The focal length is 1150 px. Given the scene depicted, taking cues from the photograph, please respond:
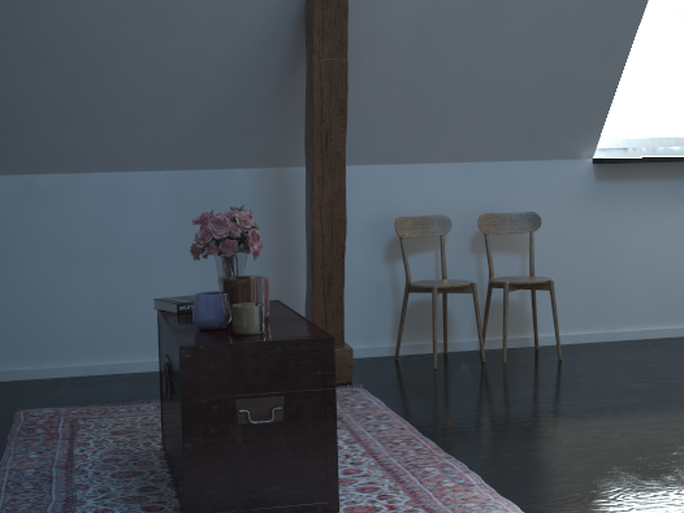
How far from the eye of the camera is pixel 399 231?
5.54 meters

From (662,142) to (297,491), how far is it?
3.76 m

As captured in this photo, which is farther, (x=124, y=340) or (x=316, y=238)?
(x=124, y=340)

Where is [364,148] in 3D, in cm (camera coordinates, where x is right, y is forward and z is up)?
(11, 558, 52)

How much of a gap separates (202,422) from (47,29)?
2.34 meters

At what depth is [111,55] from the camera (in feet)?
16.2

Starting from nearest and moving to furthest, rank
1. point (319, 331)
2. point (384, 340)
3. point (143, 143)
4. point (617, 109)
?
point (319, 331), point (143, 143), point (384, 340), point (617, 109)

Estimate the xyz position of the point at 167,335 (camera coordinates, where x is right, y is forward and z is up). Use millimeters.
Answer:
(-535, 3540, -242)

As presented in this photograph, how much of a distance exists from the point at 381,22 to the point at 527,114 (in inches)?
38.4

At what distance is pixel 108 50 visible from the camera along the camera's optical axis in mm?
4908

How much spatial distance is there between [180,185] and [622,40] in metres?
2.19

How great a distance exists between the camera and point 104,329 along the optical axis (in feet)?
17.8

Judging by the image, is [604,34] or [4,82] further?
[604,34]

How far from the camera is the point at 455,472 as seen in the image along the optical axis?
3.55 metres

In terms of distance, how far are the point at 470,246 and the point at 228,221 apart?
2.35 meters

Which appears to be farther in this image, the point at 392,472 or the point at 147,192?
the point at 147,192

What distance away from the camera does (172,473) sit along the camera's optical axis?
3.54 m

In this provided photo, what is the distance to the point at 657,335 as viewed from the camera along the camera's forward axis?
6.06m

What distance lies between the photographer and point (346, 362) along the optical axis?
199 inches

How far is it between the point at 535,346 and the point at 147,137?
7.14 ft

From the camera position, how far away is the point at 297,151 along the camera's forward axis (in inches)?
217

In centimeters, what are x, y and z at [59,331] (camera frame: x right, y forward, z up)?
(-132, 539, -35)

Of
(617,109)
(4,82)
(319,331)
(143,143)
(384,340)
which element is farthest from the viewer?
(617,109)
